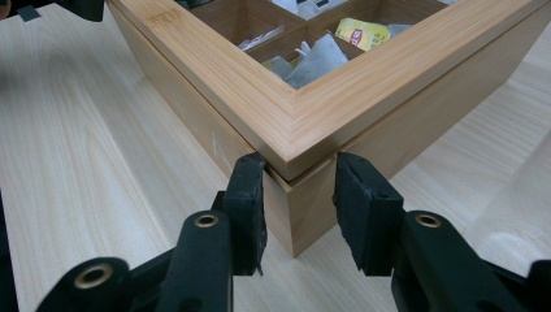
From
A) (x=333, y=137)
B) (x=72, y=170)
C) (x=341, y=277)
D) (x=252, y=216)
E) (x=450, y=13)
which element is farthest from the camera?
(x=72, y=170)

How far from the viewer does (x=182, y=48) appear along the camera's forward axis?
11.4 cm

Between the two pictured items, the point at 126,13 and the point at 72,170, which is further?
the point at 72,170

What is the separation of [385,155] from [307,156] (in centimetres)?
6.2

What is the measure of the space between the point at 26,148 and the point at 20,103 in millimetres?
71

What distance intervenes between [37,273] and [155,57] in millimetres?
145

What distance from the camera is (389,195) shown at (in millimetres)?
69

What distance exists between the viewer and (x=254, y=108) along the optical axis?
93mm

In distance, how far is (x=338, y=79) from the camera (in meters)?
0.107

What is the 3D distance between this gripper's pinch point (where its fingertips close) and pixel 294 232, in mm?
27

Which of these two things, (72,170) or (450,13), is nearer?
(450,13)

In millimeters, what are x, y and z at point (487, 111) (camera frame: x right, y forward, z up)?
(162, 213, 34)

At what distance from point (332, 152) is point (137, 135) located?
7.48 inches

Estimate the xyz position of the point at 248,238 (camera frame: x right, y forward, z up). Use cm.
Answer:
(-0.7, 7.0, -2.1)

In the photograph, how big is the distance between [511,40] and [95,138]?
11.67 inches

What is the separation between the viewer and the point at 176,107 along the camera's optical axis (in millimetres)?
217

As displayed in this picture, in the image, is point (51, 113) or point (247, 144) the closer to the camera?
point (247, 144)

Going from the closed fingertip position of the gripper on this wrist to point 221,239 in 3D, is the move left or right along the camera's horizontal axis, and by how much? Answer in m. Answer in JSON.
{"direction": "left", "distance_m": 0.020}

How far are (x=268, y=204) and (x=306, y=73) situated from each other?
2.73 inches

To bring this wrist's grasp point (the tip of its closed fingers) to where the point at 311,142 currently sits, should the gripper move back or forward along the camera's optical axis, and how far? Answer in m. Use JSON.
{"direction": "back", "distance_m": 0.022}

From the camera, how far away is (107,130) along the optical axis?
0.768ft

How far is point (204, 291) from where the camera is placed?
47mm

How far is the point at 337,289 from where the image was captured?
0.481 feet

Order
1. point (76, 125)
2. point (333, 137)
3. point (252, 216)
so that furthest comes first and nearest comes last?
point (76, 125) > point (333, 137) > point (252, 216)

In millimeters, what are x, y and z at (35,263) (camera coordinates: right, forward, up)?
(-144, 169, -65)

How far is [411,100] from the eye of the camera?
10.3 cm

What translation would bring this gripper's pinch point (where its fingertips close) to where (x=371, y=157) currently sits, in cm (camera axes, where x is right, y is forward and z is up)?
(3.2, 0.9, 0.6)
